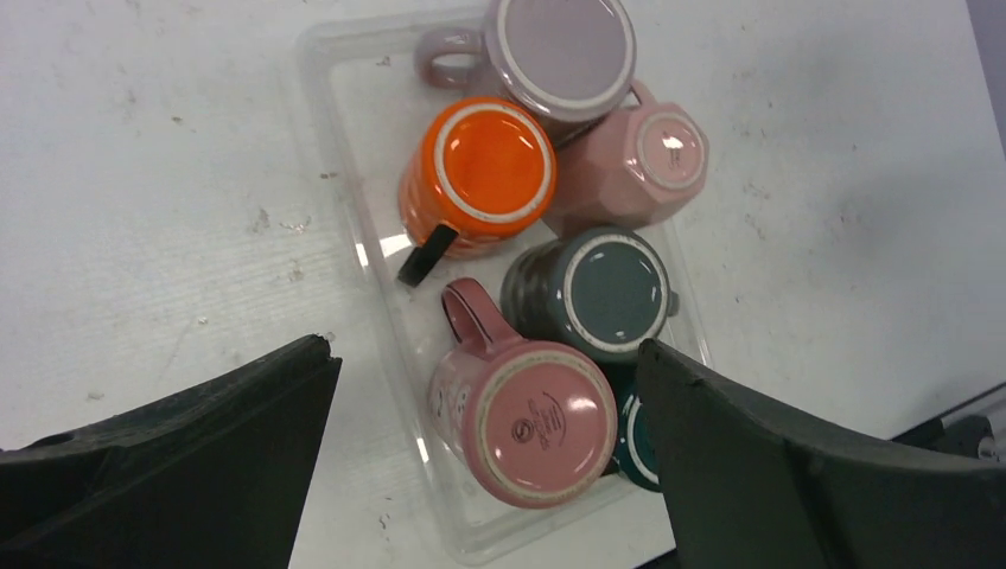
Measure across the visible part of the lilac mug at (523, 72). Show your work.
Actual size ≈ 14.0 cm
Endpoints: (416, 72), (634, 72)
Apparent size = 634 - 416 = 218 px
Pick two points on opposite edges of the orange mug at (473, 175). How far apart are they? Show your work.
Actual size ≈ 10.5 cm
Endpoints: (401, 212), (548, 139)
Apparent size = √((548 - 401)² + (212 - 139)²) = 164 px
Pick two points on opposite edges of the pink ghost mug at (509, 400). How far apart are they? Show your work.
Actual size ≈ 7.4 cm
Endpoints: (466, 464), (550, 341)
Apparent size = √((550 - 466)² + (464 - 341)²) = 149 px
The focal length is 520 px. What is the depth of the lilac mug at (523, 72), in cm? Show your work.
Distance = focal length · actual size / apparent size = 520 · 14.0 / 218 = 33.4 cm
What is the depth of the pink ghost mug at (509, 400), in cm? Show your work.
Distance = focal length · actual size / apparent size = 520 · 7.4 / 149 = 25.8 cm
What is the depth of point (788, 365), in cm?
45.9
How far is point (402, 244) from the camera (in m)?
0.36
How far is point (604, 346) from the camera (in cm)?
30.5
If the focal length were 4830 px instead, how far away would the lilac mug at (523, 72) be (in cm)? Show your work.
Distance = focal length · actual size / apparent size = 4830 · 14.0 / 218 = 310.2 cm
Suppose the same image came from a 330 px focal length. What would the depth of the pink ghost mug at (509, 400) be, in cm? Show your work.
Distance = focal length · actual size / apparent size = 330 · 7.4 / 149 = 16.4 cm
